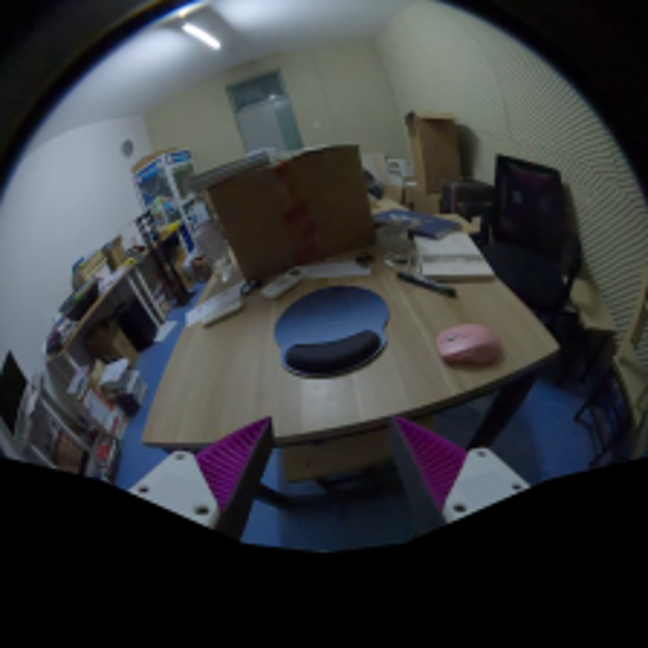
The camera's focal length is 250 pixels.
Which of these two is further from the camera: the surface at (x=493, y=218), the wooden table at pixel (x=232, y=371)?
surface at (x=493, y=218)
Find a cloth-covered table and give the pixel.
Not found.
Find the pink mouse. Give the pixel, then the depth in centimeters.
(x=467, y=345), 33.1 cm
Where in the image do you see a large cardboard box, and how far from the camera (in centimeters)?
(x=290, y=206), 62.2 cm
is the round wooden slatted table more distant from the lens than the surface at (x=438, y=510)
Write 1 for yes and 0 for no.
Not in the image.
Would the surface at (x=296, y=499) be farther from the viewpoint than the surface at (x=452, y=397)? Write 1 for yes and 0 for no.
1
